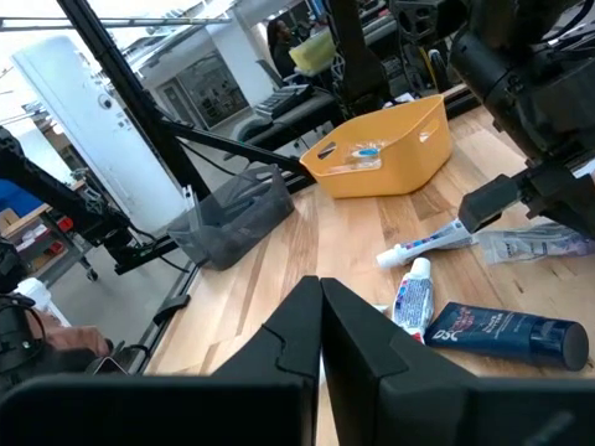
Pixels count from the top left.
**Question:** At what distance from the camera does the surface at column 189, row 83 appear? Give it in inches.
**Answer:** 178.9 in

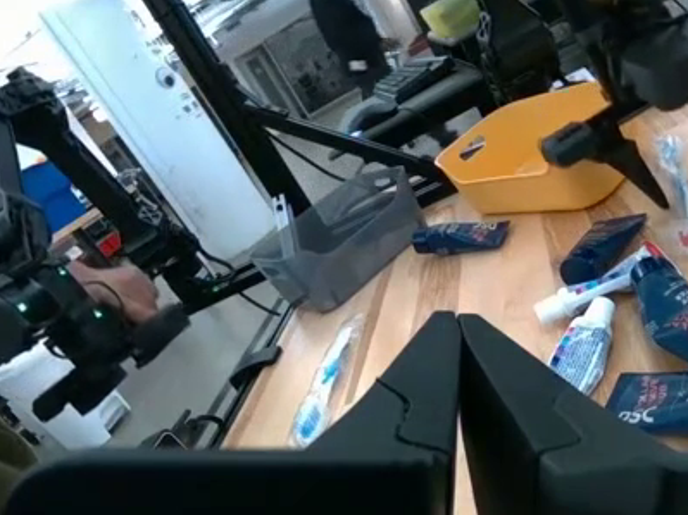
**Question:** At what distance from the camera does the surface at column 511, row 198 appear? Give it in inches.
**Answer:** 22.3 in

